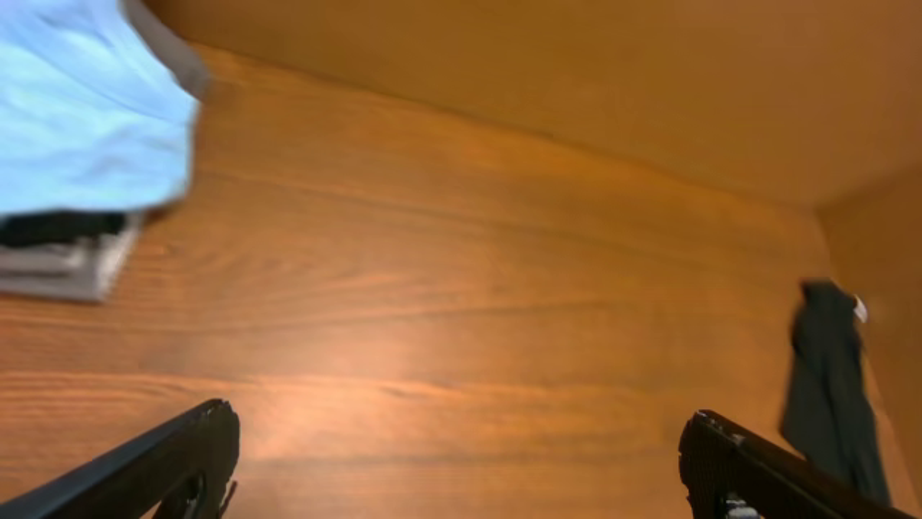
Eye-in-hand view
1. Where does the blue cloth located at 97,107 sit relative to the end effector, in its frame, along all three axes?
Left: 28.4 cm; up: 2.0 cm; forward: 30.5 cm
